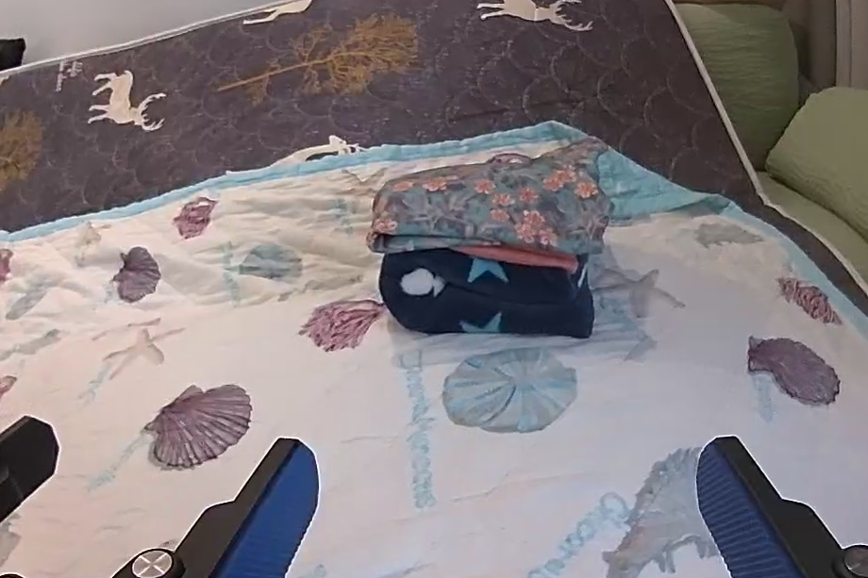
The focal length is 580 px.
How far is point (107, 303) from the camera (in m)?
0.809
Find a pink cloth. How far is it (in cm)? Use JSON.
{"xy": [475, 251], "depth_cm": 51.3}
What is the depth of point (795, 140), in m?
1.114
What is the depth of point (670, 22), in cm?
115.7
